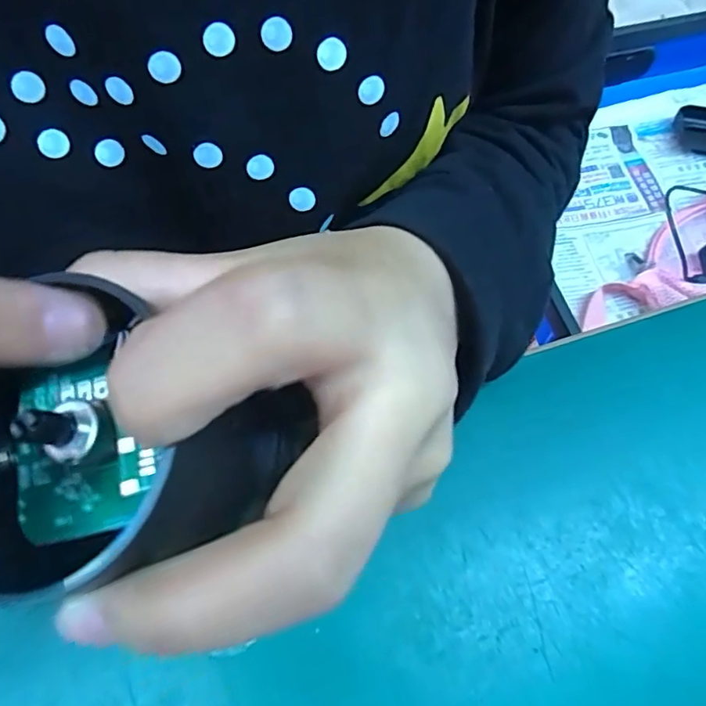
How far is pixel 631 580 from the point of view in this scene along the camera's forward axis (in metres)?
0.221

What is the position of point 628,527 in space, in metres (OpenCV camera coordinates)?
(0.103, 0.062, 0.228)

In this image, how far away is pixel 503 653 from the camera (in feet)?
0.696

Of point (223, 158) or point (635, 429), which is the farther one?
point (635, 429)

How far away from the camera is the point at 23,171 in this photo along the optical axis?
165 millimetres

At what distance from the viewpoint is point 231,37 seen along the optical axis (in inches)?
5.71

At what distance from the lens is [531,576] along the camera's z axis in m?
0.221

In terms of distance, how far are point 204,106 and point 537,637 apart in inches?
8.14

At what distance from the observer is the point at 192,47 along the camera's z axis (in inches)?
5.67

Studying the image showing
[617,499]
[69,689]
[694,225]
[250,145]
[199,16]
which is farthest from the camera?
[694,225]

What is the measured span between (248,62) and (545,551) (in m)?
0.197

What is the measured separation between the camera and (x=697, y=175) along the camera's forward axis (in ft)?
2.012

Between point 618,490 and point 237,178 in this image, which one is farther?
point 618,490

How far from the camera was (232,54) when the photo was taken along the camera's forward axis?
0.487ft

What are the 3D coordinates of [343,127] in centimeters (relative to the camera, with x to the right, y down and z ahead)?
(-0.4, -7.1, 16.8)

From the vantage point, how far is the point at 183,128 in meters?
0.160

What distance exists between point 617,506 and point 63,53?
0.242m

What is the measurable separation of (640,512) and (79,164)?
23.5 centimetres

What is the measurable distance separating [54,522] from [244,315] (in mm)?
68

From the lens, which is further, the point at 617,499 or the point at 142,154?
the point at 617,499

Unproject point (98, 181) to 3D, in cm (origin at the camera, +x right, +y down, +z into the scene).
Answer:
(-8.2, -5.6, 17.5)

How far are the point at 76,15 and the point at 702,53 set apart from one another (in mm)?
786

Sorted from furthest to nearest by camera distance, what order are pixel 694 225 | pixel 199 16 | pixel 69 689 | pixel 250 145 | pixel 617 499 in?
pixel 694 225, pixel 617 499, pixel 69 689, pixel 250 145, pixel 199 16
